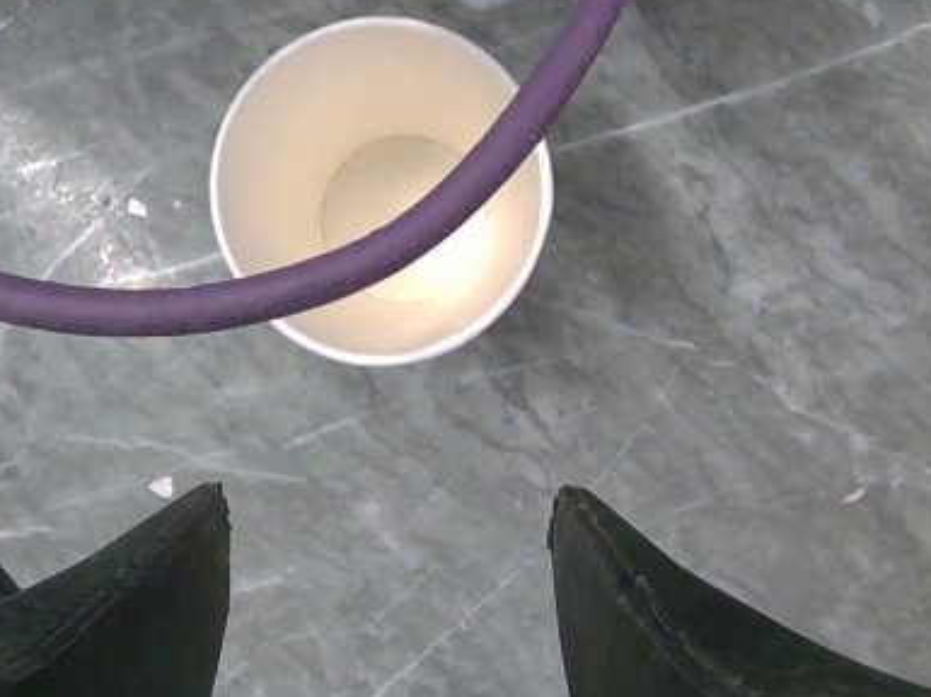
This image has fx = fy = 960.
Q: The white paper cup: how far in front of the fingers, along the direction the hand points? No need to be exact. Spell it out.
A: Seven inches
